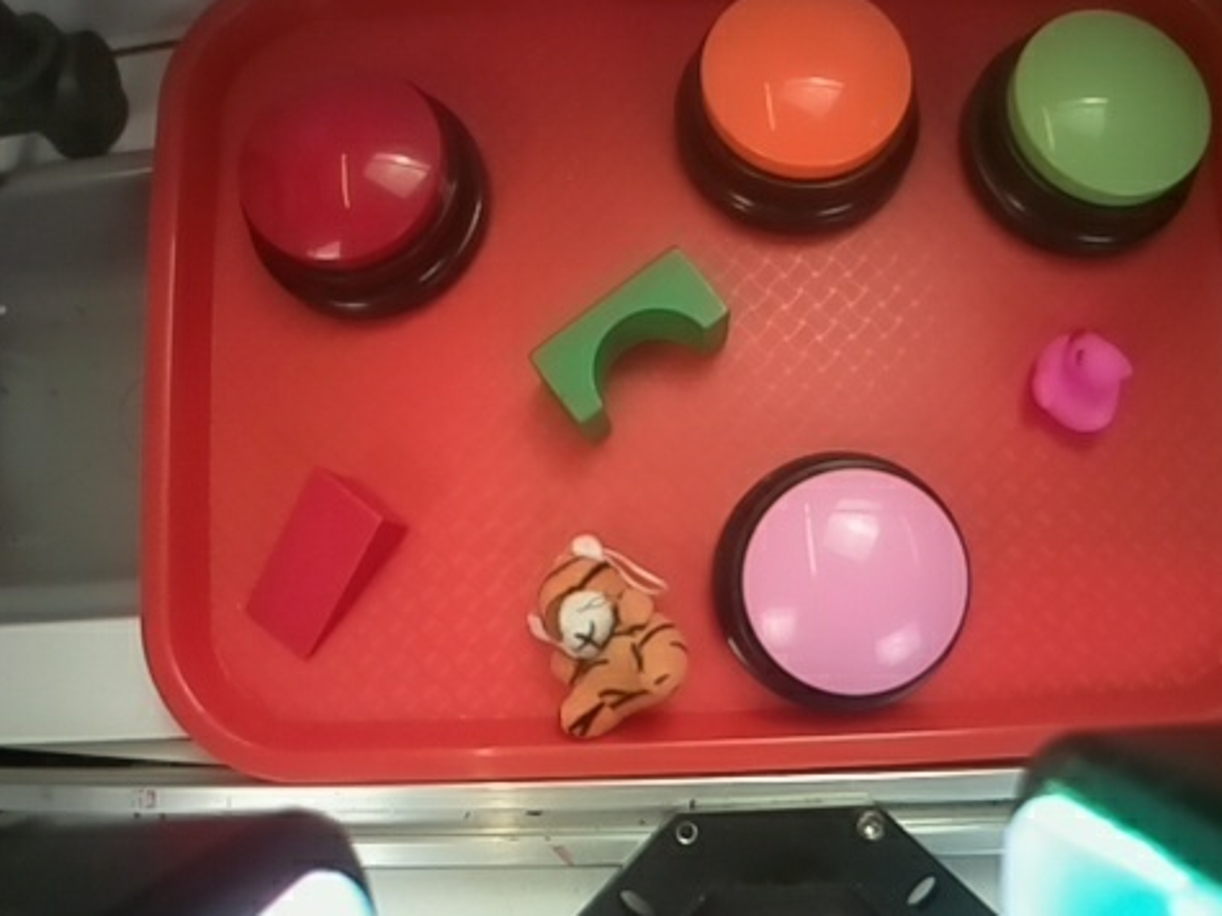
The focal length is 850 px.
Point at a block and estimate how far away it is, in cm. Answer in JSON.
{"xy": [623, 340], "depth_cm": 28.2}
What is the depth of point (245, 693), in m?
0.29
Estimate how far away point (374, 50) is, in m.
0.31
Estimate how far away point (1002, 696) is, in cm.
29.3
